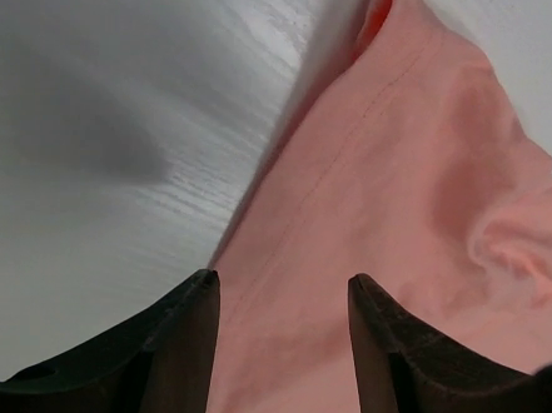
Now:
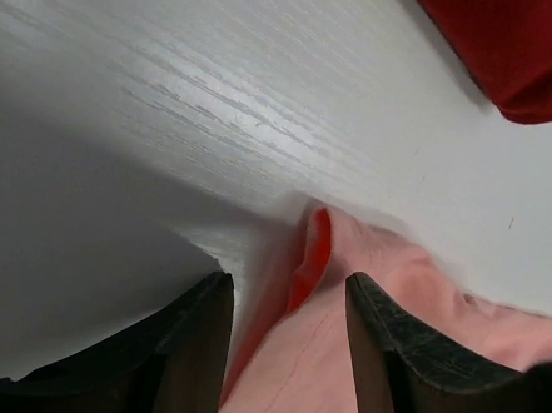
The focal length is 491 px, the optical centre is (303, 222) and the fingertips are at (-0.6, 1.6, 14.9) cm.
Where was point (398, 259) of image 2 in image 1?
[459, 55]
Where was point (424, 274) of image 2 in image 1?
[485, 87]
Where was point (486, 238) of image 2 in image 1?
out of view
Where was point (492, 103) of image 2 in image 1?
out of view
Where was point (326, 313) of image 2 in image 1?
[377, 92]
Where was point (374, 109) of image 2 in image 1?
out of view
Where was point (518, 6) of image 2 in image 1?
out of view
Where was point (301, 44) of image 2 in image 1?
out of view
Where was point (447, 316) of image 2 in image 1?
[502, 135]
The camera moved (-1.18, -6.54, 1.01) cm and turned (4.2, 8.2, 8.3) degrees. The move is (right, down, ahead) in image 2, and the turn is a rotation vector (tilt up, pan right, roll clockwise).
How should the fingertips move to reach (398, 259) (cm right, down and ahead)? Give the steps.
In image 1: (459, 55)
Lens distortion: small
Corrected for the turn = (459, 55) rotated by (-4.2, -8.2, -8.3) degrees = (361, 84)
Shift in y = 84 - 259 = -175 px
Pixels from centre = 84 - 222 = -138 px
Depth = (focal length * move down - pixels from centre * move ahead) / shift = (491 * (-6.54) - (-138) * 1.01) / (-175) = (-3211.14 - (-139.38)) / (-175) = -3071.76 / (-175) = 17.6 cm
Right of the camera = (x - centre x) * depth / focal length = (398 - 303) * 17.6 / 491 = 3.4 cm
Down from the camera = (y - centre y) * depth / focal length = (259 - 222) * 17.6 / 491 = 1.3 cm
From the fingertips = (right, down, depth) - fingertips = (3.4, 1.3, 17.6) - (-0.6, 1.6, 14.9) = (4.0, -0.3, 2.7) cm
Between the fingers? no
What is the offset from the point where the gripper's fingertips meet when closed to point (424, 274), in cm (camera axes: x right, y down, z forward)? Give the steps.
In image 1: (485, 87)
Lens distortion: small
Corrected for the turn = (485, 87) rotated by (-4.2, -8.2, -8.3) degrees = (389, 111)
Shift in y = 111 - 274 = -163 px
Pixels from centre = 111 - 222 = -111 px
Depth = (focal length * move down - pixels from centre * move ahead) / shift = (491 * (-6.54) - (-111) * 1.01) / (-163) = (-3211.14 - (-112.11)) / (-163) = -3099.03 / (-163) = 19.0 cm
Right of the camera = (x - centre x) * depth / focal length = (424 - 303) * 19.0 / 491 = 4.7 cm
Down from the camera = (y - centre y) * depth / focal length = (274 - 222) * 19.0 / 491 = 2.0 cm
From the fingertips = (right, down, depth) - fingertips = (4.7, 2.0, 19.0) - (-0.6, 1.6, 14.9) = (5.3, 0.4, 4.1) cm
Between the fingers? no
